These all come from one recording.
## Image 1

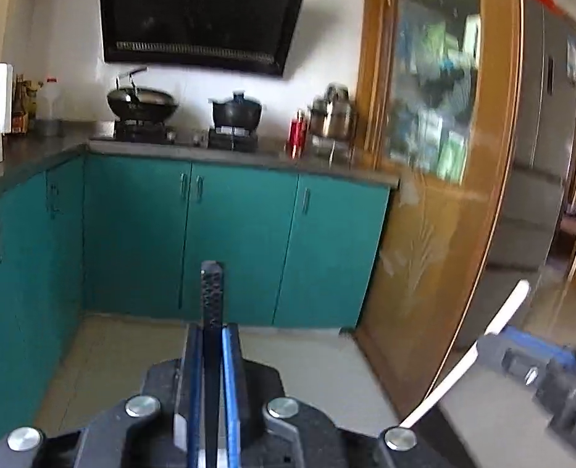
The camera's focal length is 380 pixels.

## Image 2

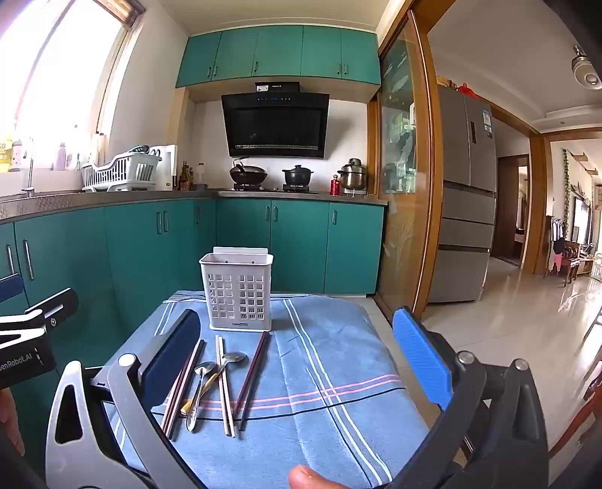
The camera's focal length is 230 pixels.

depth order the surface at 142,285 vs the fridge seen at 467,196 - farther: the fridge seen at 467,196
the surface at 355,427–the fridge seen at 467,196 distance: 189 centimetres
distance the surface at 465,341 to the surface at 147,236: 188 centimetres
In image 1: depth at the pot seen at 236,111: 158 centimetres
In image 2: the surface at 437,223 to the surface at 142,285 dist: 156 centimetres
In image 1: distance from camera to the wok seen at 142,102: 139 centimetres
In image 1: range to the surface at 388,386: 148 centimetres
